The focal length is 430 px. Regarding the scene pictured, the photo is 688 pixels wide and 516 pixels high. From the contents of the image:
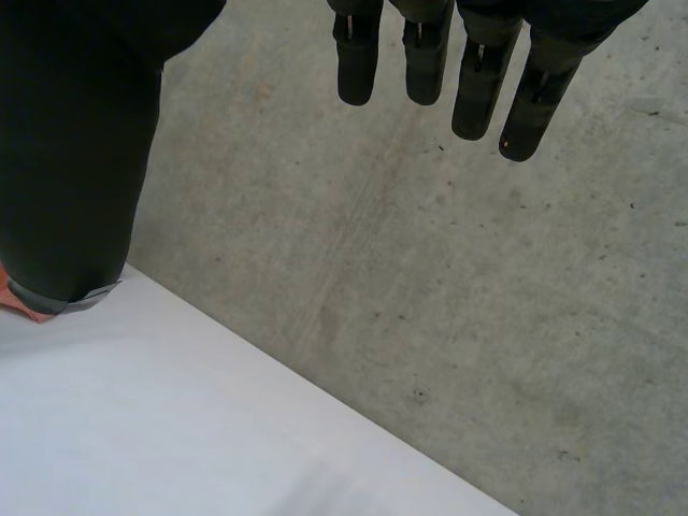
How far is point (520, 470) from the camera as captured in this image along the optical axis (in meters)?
0.59

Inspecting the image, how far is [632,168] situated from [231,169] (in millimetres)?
621

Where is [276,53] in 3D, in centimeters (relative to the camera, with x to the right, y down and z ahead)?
(-11.2, -35.4, 74.2)

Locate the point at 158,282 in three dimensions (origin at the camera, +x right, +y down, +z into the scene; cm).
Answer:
(-35.2, 5.4, 81.8)

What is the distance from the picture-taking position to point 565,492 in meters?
0.57

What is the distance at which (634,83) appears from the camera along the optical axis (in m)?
0.55

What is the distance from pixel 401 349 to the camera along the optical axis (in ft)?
2.14

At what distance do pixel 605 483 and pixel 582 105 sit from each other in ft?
1.66

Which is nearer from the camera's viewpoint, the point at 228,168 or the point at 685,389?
the point at 685,389

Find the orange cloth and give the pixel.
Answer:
(20, 306)

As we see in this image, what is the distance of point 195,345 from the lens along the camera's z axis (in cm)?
64.1

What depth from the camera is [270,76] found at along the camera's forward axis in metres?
0.74

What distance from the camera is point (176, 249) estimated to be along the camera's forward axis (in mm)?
806

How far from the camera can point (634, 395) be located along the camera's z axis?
544 mm

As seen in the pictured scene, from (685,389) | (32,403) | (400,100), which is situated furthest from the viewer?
(400,100)

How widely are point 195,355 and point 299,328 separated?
17.5 centimetres

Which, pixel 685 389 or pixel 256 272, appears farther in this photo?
pixel 256 272

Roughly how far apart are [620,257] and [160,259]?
2.511 ft
